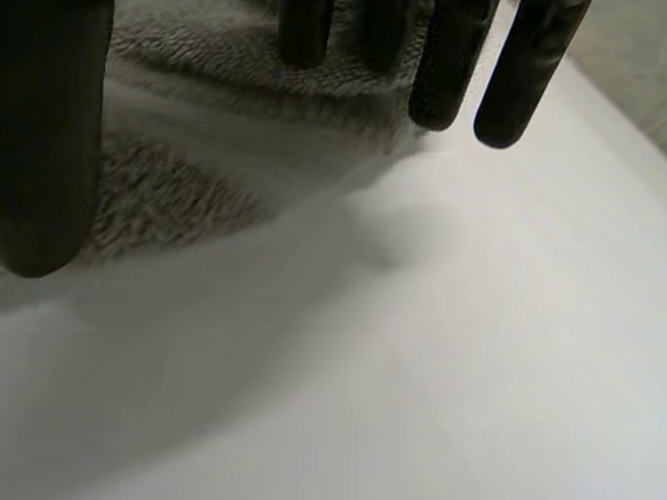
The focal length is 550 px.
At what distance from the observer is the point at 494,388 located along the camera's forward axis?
205 millimetres

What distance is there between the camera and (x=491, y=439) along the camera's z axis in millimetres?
192

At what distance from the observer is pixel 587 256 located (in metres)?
0.305

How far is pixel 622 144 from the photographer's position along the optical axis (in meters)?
0.505

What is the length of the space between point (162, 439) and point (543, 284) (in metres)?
0.188

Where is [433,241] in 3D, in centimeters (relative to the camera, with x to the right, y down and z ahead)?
(4.2, -0.4, 23.6)

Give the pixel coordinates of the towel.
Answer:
(237, 112)

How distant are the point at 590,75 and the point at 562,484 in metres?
0.550

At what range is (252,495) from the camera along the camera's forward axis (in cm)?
14.1

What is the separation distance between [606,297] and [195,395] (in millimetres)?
225

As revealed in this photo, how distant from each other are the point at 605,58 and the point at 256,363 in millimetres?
603

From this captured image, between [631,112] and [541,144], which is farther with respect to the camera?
[631,112]

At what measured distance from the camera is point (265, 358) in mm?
165

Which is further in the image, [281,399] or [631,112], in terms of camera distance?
[631,112]

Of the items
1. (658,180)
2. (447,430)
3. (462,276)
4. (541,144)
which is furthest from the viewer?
(658,180)

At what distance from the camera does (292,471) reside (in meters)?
0.150

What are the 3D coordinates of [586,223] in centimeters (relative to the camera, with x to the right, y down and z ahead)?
(15.0, -1.6, 33.4)

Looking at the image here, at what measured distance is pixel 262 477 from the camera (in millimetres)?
145
